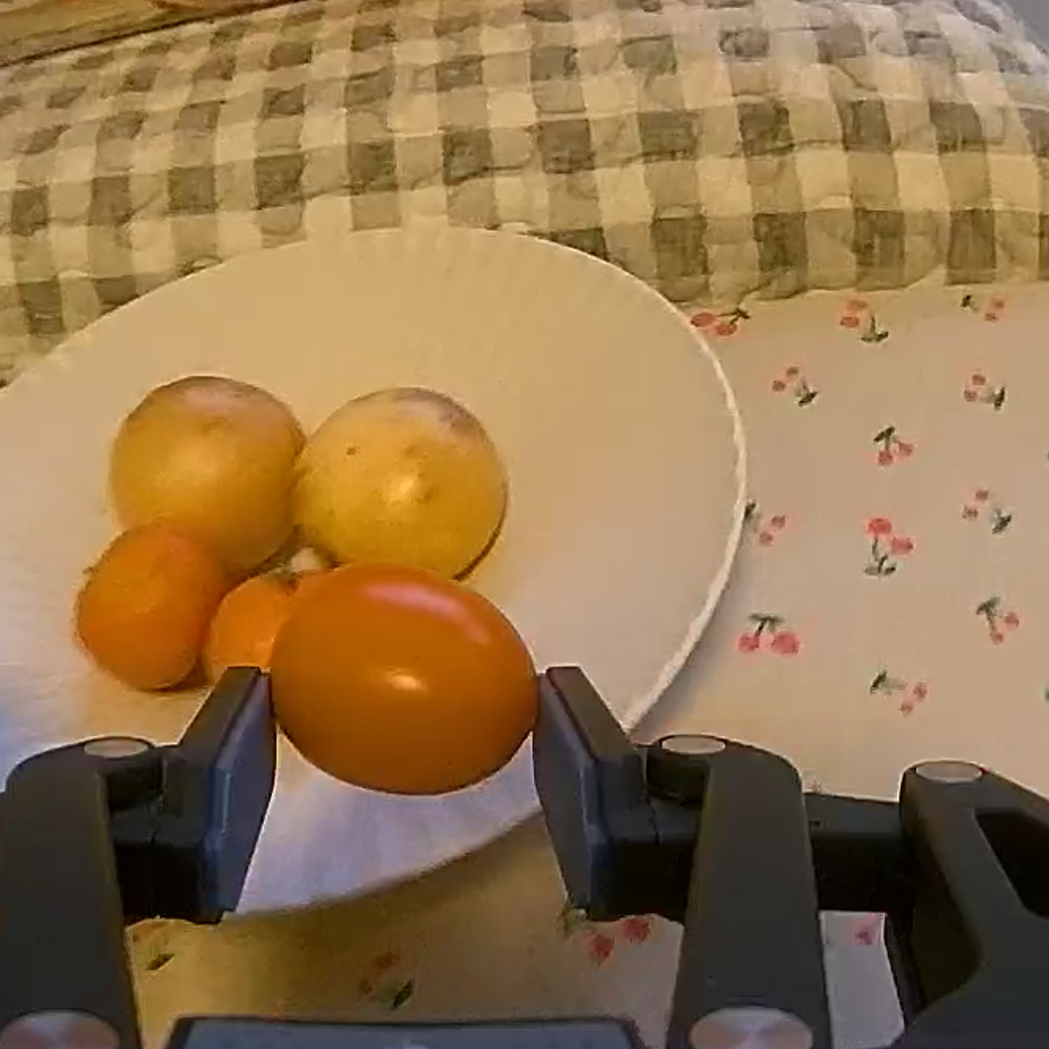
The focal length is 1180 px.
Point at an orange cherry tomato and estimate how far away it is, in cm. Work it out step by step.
Pixel: (397, 675)
Opposite edges: (373, 789), (434, 575)
Apparent size = √((434 - 373)² + (789 - 575)²) = 223 px
Physical size ≈ 2.8 cm
Depth = focal length × physical size / apparent size = 1180 × 2.8 / 223 = 14.8 cm
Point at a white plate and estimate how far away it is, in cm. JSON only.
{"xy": [616, 425], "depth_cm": 27.5}
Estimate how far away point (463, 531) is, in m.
0.268
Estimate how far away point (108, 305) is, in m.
0.387
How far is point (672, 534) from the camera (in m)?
0.239
